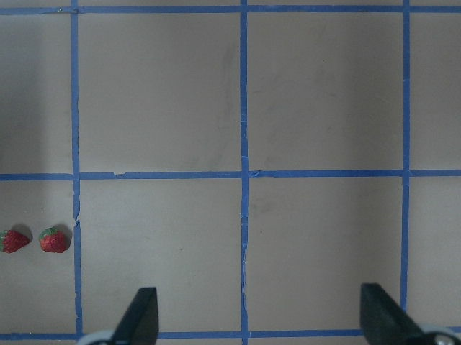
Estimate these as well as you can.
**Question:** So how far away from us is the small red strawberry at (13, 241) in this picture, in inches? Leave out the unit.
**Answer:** 18.2

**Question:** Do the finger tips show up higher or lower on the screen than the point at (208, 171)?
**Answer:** lower

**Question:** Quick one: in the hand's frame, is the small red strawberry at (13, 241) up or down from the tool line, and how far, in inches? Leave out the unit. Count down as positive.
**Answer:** 2.7

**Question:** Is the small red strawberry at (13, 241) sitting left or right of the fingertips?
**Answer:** left

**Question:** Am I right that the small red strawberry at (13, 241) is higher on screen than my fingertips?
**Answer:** yes

